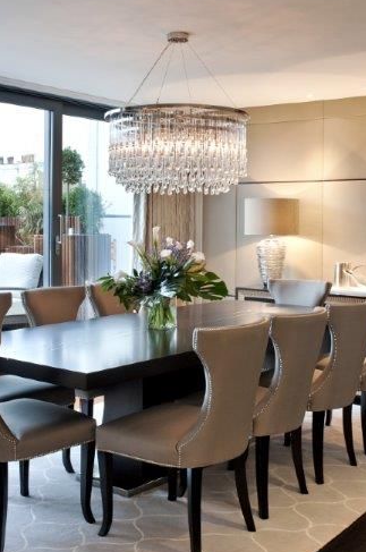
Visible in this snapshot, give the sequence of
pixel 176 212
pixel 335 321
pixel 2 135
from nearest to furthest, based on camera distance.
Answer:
1. pixel 335 321
2. pixel 2 135
3. pixel 176 212

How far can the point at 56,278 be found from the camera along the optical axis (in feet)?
21.4

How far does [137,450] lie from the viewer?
3297 mm

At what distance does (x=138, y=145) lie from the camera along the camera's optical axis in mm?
4485

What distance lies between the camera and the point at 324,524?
3590 millimetres

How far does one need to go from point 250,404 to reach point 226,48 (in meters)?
2.43

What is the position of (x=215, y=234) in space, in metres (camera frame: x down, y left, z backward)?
(-0.44, -0.34, -7.60)

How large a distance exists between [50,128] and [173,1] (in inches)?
116

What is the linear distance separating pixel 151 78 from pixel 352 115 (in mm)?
1921

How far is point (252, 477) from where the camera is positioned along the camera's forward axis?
418cm

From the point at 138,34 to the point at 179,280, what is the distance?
1506mm

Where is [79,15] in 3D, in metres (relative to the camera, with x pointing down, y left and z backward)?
(-1.43, 0.56, -3.95)

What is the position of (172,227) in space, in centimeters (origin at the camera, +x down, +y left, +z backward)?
(-50, 10, -744)

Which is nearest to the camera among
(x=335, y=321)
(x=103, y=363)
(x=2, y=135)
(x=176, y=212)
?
(x=103, y=363)

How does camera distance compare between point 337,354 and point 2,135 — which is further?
point 2,135

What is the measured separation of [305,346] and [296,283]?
2077 mm

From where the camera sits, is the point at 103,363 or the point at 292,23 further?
the point at 292,23

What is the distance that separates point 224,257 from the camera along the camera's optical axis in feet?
24.7

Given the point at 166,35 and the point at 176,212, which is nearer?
the point at 166,35

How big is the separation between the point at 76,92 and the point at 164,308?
9.45 feet

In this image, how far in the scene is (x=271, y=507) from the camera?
149 inches

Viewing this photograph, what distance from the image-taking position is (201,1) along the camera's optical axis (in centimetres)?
370

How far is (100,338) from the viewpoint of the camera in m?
3.98
